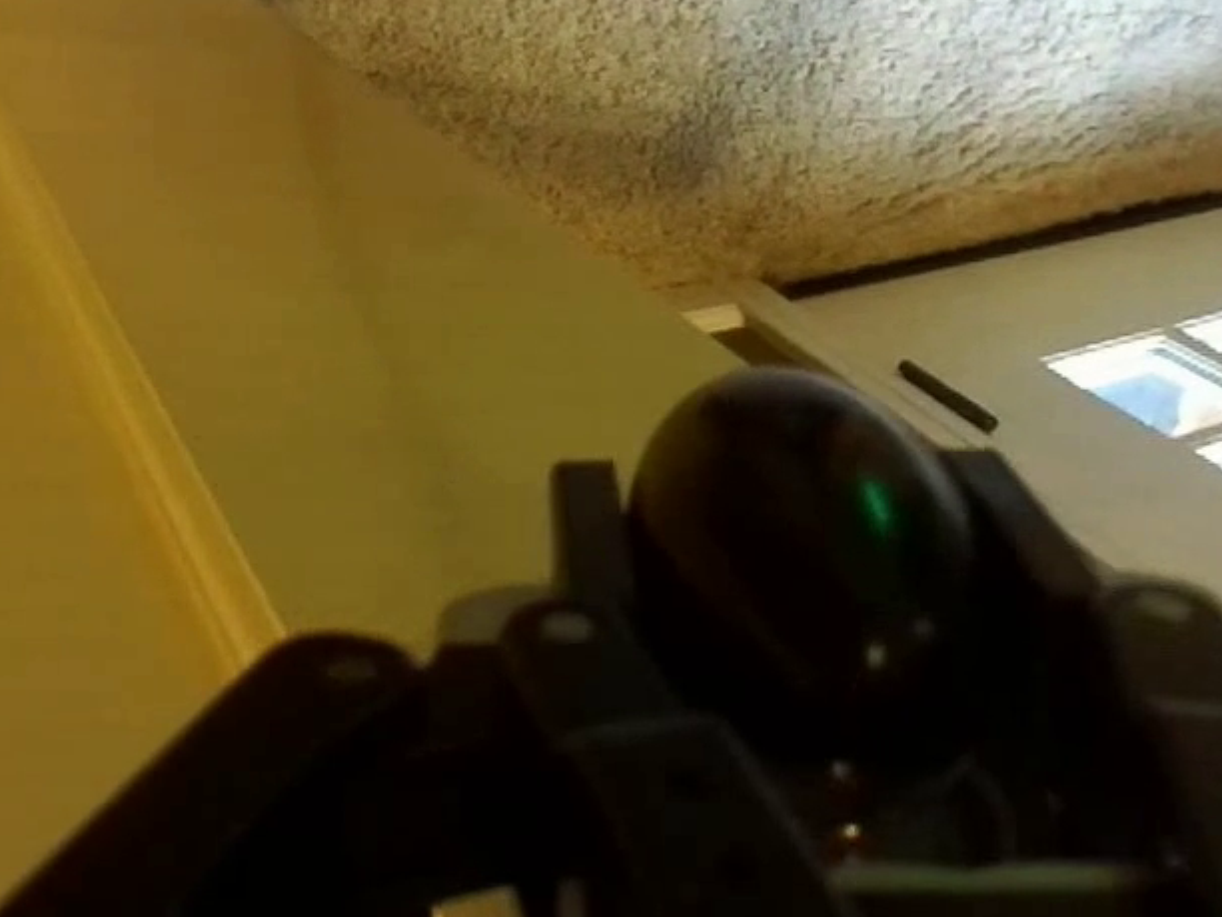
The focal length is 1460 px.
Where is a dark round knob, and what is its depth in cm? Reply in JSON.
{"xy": [801, 534], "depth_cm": 14.0}
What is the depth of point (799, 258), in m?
1.349
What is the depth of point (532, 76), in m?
1.164
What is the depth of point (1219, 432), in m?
1.125
